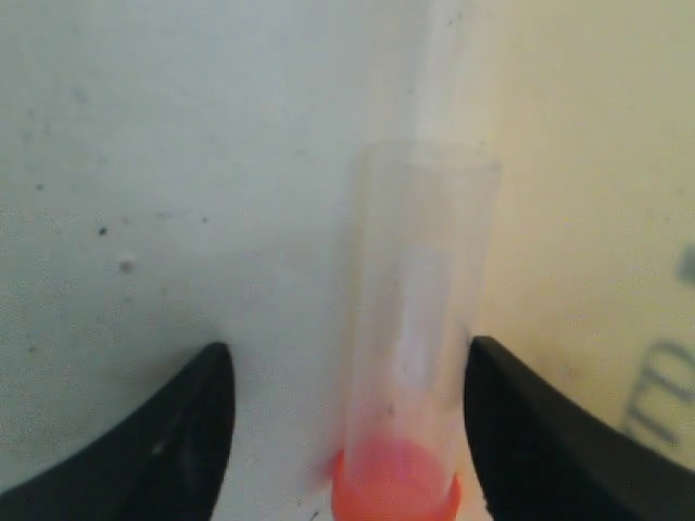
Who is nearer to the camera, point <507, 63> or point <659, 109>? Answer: point <659, 109>
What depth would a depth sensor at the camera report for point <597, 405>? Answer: 0.107 meters
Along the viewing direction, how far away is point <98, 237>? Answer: 0.093 meters
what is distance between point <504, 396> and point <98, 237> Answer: 0.077 meters
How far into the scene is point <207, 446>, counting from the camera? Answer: 0.102 meters
